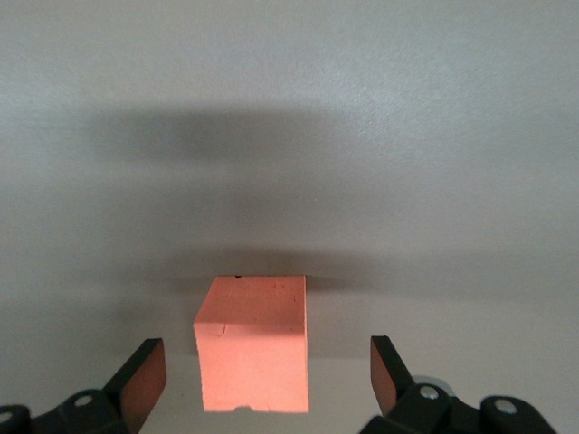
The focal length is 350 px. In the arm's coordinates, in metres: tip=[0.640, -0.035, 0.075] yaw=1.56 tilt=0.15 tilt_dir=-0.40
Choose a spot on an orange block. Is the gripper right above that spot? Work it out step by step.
Orange block: pixel (250, 330)
Where the gripper would land: (275, 308)
Offset right in the image ≈ -0.012 m
Offset up in the image ≈ -0.005 m
Image right, in the arm's axes = (cos(yaw), sin(yaw)) = (cos(1.56), sin(1.56)) = (0.011, 1.000)
Image up, in the arm's axes = (-sin(yaw), cos(yaw)) = (-1.000, 0.011)
Move = offset right × image right + offset up × image up = -0.012 × (0.011, 1.000) + (-0.005) × (-1.000, 0.011) = (0.005, -0.012) m
Target = tip + move = (0.640, -0.035) + (0.005, -0.012) = (0.645, -0.047) m
Distance to move = √(0.005² + (-0.012)²) = 0.013 m
Lined up (within 0.02 m)? 0.013 < 0.02, so yes
